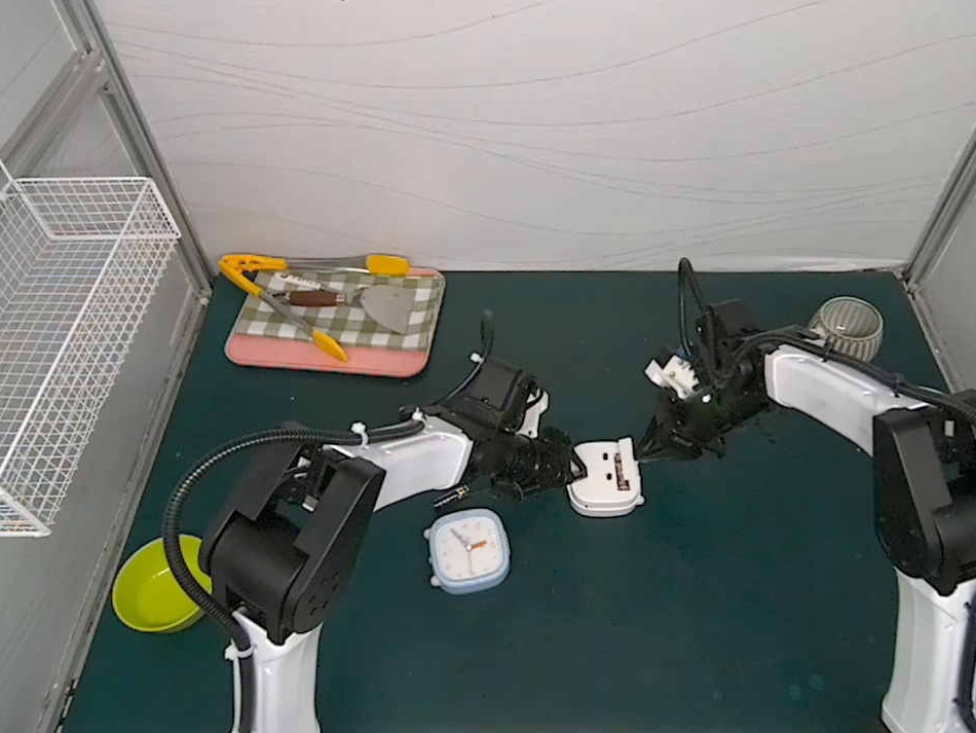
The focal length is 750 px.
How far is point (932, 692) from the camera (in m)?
0.61
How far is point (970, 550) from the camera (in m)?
0.55
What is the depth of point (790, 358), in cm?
72.3
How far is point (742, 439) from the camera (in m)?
0.85
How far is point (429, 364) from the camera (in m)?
1.12
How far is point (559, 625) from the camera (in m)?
0.89
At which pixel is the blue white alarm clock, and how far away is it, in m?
(468, 552), 0.895 m
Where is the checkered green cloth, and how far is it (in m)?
(424, 331), 1.144 m
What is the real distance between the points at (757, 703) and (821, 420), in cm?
35.6
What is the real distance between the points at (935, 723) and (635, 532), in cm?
39.1
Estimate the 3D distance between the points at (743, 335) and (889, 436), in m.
0.29
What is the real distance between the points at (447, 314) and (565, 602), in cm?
50.1
